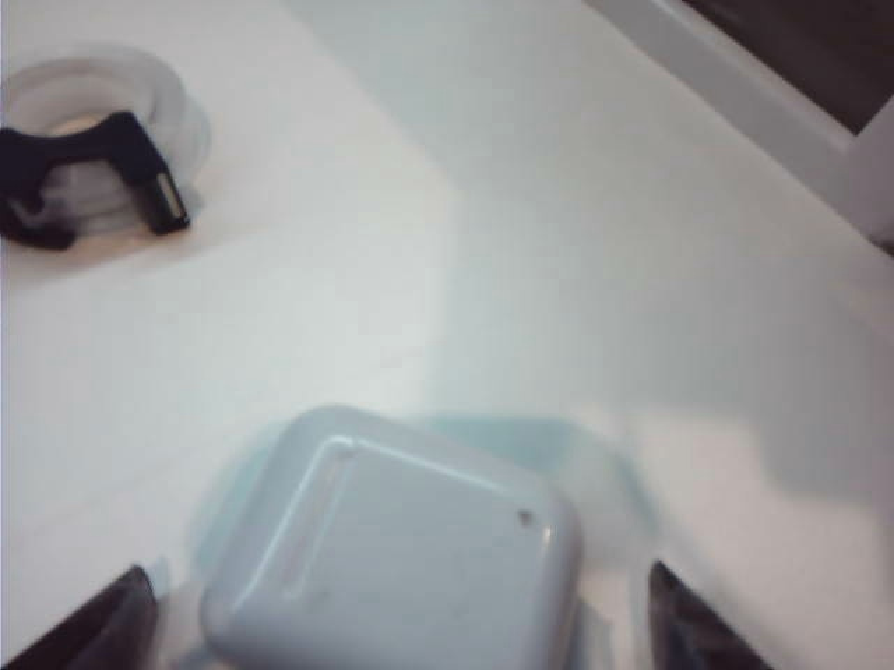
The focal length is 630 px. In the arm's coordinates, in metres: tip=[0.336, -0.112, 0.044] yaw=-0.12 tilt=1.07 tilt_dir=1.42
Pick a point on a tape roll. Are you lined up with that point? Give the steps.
Tape roll: at (60, 90)
Spot straight below the gripper: (396, 590)
Offset right in the image ≈ -0.085 m
Offset up in the image ≈ 0.107 m
Image right, in the arm's axes = (cos(yaw), sin(yaw)) = (cos(-0.12), sin(-0.12)) = (0.993, -0.120)
Image up, in the arm's axes = (-sin(yaw), cos(yaw)) = (0.120, 0.993)
Move = offset right × image right + offset up × image up = -0.085 × (0.993, -0.120) + 0.107 × (0.120, 0.993) = (-0.072, 0.116) m
Target = tip + move = (0.336, -0.112) + (-0.072, 0.116) = (0.264, 0.004) m
Distance to move = √((-0.072)² + 0.116²) = 0.137 m
Lined up (within 0.02 m)? 0.137 ≥ 0.02, so no
